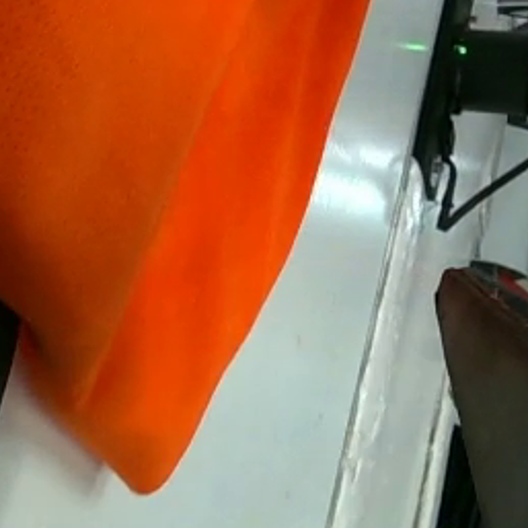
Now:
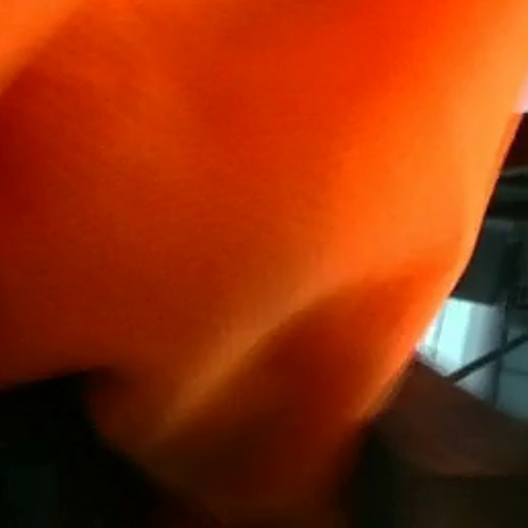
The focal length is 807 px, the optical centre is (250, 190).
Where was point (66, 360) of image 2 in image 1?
on the gripper
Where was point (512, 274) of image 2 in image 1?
out of view
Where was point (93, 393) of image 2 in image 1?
on the gripper
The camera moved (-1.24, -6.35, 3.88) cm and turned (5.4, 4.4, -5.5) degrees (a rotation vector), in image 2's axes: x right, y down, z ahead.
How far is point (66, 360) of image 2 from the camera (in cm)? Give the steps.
Match in image 1: it moves with the camera, so can't triangulate
Depth by eye ~ 8.5 cm
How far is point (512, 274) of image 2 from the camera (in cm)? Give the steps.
Match in image 1: out of view, so can't triangulate
Depth by eye ~ 53.3 cm
